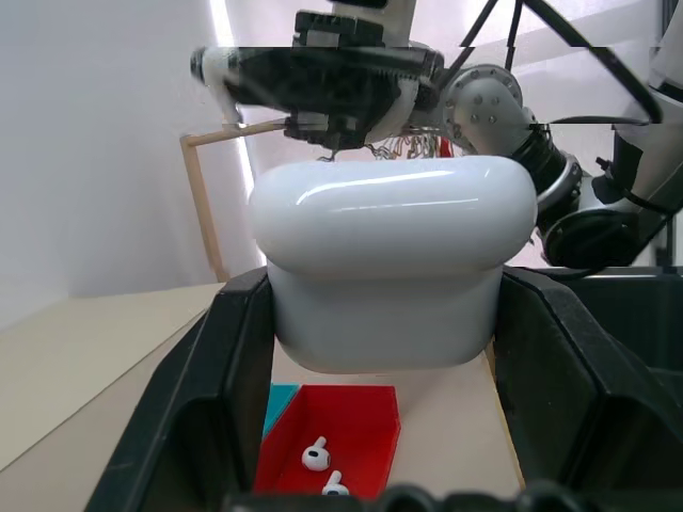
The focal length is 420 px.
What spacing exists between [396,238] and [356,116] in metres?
0.165

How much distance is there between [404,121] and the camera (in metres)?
0.271

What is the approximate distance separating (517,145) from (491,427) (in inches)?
7.85

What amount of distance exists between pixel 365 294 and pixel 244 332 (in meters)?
0.026

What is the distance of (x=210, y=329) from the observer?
7.1 centimetres

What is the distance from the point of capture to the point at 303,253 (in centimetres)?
7.5

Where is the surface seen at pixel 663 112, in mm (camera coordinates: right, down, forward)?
(208, -96, 268)

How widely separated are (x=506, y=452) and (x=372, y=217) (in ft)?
0.788

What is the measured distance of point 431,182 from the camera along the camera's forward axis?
0.245 ft

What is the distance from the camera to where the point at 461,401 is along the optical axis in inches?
12.18

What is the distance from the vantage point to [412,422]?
0.296m

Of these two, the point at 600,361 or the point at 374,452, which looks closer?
the point at 600,361

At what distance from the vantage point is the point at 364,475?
25.6cm

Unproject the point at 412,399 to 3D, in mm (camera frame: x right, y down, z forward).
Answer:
(54, 107, 323)

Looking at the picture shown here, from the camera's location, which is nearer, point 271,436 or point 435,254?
point 435,254

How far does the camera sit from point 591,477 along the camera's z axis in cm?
6.5

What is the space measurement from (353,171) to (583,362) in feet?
0.160

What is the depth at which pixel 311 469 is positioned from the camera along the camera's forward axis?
0.269 m

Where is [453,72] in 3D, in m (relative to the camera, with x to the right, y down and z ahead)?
(0.078, -0.132, 0.292)

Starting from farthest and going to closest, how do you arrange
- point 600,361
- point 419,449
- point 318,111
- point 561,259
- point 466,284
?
point 561,259 → point 419,449 → point 318,111 → point 466,284 → point 600,361

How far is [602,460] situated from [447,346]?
0.034 m

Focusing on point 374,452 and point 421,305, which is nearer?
point 421,305

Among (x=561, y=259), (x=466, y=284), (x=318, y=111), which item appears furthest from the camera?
(x=561, y=259)
